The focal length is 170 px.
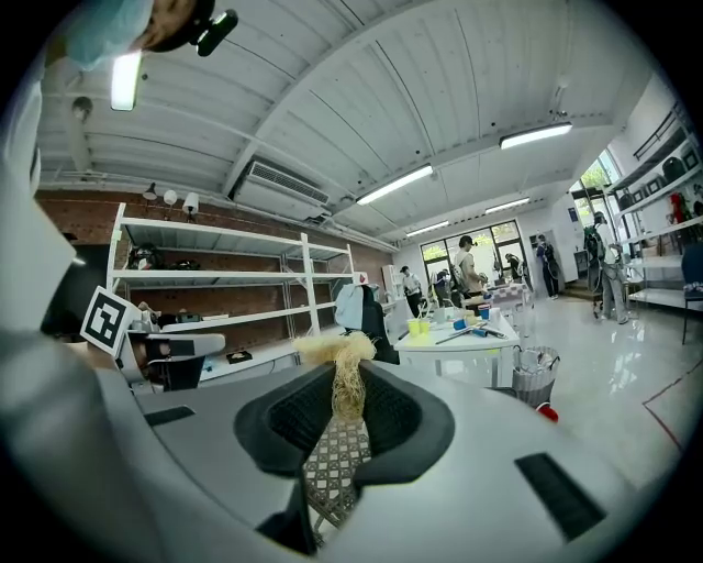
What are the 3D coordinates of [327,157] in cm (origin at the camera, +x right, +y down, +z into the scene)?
(-27.7, -163.0, 194.8)

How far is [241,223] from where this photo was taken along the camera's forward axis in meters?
2.120

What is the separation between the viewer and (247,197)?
6.400 ft

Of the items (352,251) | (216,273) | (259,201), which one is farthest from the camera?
(352,251)

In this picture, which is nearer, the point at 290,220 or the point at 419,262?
the point at 290,220

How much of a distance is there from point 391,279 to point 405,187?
9.560ft

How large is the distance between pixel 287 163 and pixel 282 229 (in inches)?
42.80

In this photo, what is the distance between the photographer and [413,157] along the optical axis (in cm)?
207.2

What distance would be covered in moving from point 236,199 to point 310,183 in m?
1.143

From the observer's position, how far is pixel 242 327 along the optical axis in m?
1.889

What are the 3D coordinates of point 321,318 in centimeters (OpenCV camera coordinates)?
(-48.3, 71.2, 288.7)

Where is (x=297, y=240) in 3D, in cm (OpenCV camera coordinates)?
(-92.4, -68.7, 287.8)

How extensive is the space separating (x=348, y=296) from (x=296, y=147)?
74.64 inches

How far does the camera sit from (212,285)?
1.691m

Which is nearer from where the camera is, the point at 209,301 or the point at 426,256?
the point at 209,301

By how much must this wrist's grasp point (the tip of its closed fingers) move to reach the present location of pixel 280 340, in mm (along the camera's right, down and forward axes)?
(-971, 842, 2112)

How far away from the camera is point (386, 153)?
197.2 centimetres

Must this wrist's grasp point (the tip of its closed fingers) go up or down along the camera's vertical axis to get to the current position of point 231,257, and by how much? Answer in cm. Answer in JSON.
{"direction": "up", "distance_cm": 32.5}

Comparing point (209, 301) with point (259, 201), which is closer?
point (209, 301)

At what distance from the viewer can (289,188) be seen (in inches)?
79.69

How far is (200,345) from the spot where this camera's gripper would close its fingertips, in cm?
19.2

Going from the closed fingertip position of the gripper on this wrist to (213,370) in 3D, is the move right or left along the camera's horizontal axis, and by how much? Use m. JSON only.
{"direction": "left", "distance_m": 1.138}

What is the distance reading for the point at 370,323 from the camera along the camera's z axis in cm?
130.4

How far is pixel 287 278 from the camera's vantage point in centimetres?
203.6

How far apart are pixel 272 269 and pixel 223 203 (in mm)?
1197

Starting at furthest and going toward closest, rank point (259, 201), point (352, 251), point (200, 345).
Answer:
1. point (352, 251)
2. point (259, 201)
3. point (200, 345)

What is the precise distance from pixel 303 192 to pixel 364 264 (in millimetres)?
2689
